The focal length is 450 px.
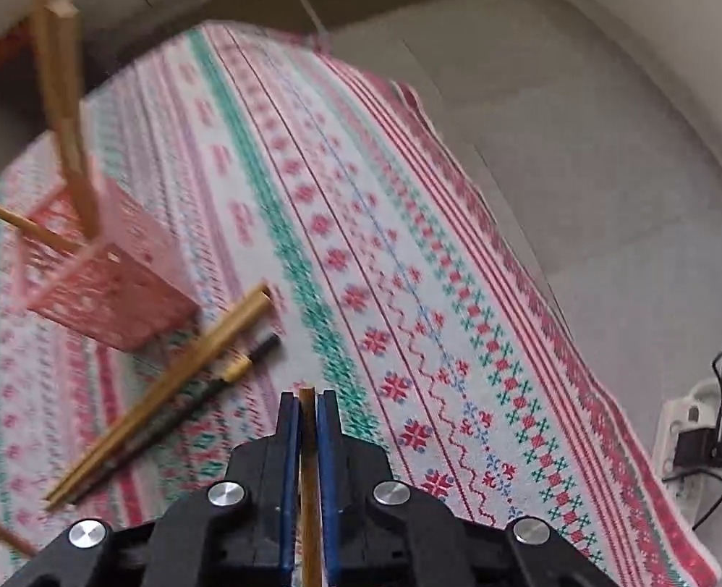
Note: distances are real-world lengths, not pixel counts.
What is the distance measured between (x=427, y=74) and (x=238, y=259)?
1.782ft

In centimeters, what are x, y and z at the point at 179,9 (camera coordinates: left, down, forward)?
(44.6, -74.4, 91.7)

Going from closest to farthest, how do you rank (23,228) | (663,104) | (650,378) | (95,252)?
(95,252)
(23,228)
(650,378)
(663,104)

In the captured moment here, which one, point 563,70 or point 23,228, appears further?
point 563,70

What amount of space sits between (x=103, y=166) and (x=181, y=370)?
0.793 ft

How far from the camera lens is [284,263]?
0.279 meters

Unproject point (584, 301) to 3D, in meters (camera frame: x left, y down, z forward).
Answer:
(-0.268, 0.009, 0.484)

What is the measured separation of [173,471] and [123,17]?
1.136 m

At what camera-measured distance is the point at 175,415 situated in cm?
25.4

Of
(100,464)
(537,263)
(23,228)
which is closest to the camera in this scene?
(23,228)

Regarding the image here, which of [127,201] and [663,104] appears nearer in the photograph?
[127,201]

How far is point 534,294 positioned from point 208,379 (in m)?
0.203

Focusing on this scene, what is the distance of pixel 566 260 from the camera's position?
50.7 cm

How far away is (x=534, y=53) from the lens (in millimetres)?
644

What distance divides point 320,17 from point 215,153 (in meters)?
0.655

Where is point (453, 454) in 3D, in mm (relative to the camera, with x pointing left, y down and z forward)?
(-49, 82, 214)

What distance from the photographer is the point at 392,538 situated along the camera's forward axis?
7.0 cm

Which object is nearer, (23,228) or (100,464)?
(23,228)

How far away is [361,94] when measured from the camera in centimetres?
32.6

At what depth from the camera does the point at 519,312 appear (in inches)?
9.25

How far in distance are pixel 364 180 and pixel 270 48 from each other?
0.702 feet

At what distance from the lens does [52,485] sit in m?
0.252

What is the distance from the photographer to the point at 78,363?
0.943 feet
